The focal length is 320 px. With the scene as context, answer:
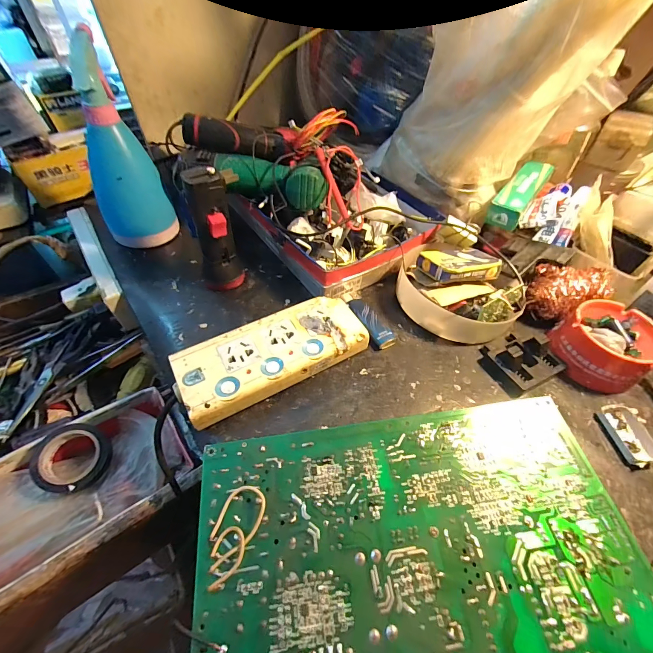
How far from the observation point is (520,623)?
7.30 inches

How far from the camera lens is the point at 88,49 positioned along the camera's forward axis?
0.313m

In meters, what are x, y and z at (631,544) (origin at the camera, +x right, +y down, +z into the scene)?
(0.197, 0.141, 0.210)

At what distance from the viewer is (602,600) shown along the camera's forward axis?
19.2 cm

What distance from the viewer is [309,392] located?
301 mm

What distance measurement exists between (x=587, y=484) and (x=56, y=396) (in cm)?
55.8

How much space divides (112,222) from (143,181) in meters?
0.064

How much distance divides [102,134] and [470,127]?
1.284 ft

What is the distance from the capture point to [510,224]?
37.8cm

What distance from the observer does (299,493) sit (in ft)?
0.720

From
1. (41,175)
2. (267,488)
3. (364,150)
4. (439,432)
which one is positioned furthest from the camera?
(364,150)

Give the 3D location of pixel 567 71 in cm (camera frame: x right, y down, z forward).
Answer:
(22.1, -23.3, 29.7)

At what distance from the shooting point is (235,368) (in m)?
0.283

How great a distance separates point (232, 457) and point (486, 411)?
199mm

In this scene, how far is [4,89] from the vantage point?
0.393 metres

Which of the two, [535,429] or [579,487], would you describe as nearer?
[579,487]

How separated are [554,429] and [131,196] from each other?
47.9 cm

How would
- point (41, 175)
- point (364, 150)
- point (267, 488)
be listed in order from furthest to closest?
1. point (364, 150)
2. point (41, 175)
3. point (267, 488)

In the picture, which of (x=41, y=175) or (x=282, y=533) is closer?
(x=282, y=533)

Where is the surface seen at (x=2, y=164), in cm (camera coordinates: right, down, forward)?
(-45.7, -22.9, 45.7)

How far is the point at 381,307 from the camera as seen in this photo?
0.377m

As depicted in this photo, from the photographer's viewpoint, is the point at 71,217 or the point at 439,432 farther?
the point at 71,217

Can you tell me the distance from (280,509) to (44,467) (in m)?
0.260
